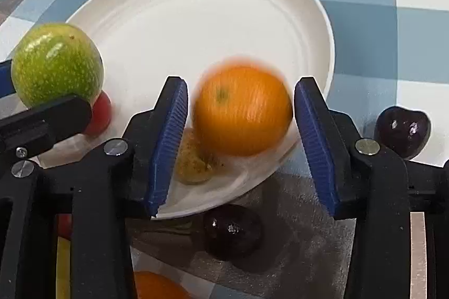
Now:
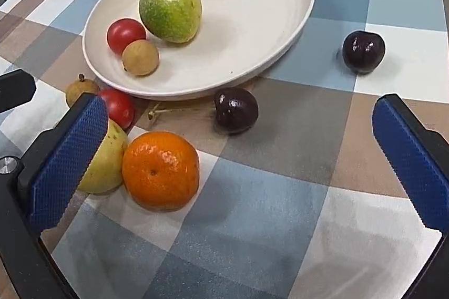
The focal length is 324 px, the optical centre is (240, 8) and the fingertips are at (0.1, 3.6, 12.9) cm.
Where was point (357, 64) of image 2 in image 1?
[398, 151]
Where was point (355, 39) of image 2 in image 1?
[394, 119]
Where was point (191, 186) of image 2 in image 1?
out of view
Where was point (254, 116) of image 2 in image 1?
[259, 238]
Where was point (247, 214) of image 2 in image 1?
out of view
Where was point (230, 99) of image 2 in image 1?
[227, 223]
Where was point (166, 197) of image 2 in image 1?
out of view
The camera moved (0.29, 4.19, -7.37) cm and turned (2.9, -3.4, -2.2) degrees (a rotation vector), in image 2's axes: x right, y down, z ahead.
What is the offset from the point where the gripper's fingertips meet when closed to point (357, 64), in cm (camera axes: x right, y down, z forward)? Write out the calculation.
Same point in image 1: (398, 151)
Lens distortion: too large to triangulate
Depth ≈ 19.4 cm
Right of the camera ≈ 7.4 cm
Down from the camera ≈ 3.6 cm
From the fingertips = (right, down, depth) - fingertips = (7.4, 3.6, 19.4) - (0.1, 3.6, 12.9) = (7.3, 0.0, 6.5) cm
If I closed now, would that point be between the fingertips? no
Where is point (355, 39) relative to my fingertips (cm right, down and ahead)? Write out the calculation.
Same point in image 1: (394, 119)
Lens distortion: too large to triangulate
Depth ≈ 19.7 cm
Right of the camera ≈ 7.3 cm
Down from the camera ≈ 2.0 cm
From the fingertips = (right, down, depth) - fingertips = (7.3, 2.0, 19.7) - (0.1, 3.6, 12.9) = (7.2, -1.6, 6.8) cm
If I closed now, would that point be between the fingertips? no
